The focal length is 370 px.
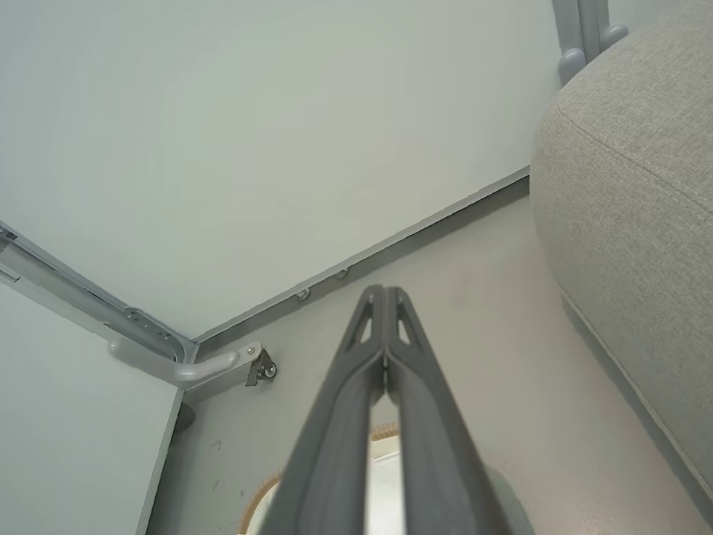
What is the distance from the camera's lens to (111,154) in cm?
57.6

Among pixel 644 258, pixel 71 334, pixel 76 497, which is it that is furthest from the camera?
pixel 71 334

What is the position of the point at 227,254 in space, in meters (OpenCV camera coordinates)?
(-0.253, -0.025, 0.726)

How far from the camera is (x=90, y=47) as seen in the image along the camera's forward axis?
0.48 meters

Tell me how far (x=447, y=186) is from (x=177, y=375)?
65.4 centimetres

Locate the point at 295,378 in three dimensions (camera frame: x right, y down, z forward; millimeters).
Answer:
(-122, 222, 731)

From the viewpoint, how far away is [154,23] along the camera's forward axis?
1.531ft

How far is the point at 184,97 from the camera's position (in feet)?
1.74

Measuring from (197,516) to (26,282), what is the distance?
49.9 centimetres

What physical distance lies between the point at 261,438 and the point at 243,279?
312mm

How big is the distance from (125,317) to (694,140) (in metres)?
0.93

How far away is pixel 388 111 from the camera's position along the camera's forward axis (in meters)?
0.57

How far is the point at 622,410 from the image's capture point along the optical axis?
1.325 ft

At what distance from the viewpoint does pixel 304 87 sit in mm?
535

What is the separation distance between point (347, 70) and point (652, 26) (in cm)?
36.7

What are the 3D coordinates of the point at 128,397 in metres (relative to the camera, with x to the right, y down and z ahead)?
(-0.417, 0.237, 0.672)

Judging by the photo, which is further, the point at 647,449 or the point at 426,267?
the point at 426,267

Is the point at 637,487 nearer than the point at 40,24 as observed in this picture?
Yes

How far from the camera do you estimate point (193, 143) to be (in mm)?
576

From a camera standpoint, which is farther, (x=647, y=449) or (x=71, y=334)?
(x=71, y=334)

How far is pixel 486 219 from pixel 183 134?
56.2 cm

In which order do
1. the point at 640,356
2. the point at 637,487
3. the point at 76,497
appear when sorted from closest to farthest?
the point at 640,356, the point at 637,487, the point at 76,497

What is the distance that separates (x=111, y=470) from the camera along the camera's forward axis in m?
0.59
